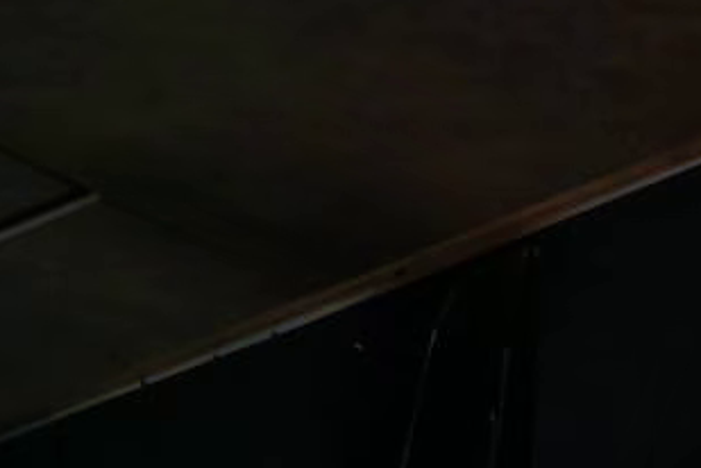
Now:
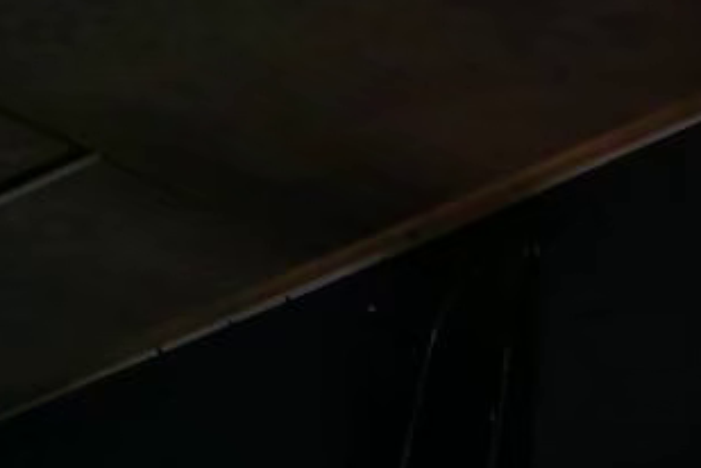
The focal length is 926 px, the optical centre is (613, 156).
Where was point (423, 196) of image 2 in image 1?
[414, 237]
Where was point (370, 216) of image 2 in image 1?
[362, 256]
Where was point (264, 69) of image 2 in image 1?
[266, 117]
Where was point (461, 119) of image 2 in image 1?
[456, 165]
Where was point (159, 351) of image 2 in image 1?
[144, 382]
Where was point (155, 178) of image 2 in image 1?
[152, 217]
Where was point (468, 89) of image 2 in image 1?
[464, 138]
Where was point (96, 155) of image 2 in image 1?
[96, 195]
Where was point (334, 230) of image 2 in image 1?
[325, 269]
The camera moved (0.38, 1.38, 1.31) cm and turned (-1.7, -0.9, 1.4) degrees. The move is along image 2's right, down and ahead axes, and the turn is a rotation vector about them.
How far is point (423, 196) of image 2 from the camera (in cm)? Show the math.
Same point in image 1: (414, 237)
Lens distortion: small
Without the rotation = (414, 237) rotated by (1.7, 0.9, -1.4) degrees = (431, 214)
Disparity in y = 214 - 196 = 18 px
Pixels from centre = 214 - 156 = 58 px
Depth = (focal length * move down - pixels from centre * move ahead) / disparity = (926 * 1.38 - 58 * 1.31) / 18 = (1277.88 - 75.98) / 18 = 1201.9 / 18 = 66.8 cm
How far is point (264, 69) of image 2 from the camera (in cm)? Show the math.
Same point in image 1: (266, 117)
Lens distortion: small
Without the rotation = (266, 117) rotated by (1.7, 0.9, -1.4) degrees = (281, 98)
Disparity in y = 98 - 69 = 29 px
Pixels from centre = 98 - 156 = -58 px
Depth = (focal length * move down - pixels from centre * move ahead) / disparity = (926 * 1.38 - (-58) * 1.31) / 29 = (1277.88 - (-75.98)) / 29 = 1353.86 / 29 = 46.7 cm
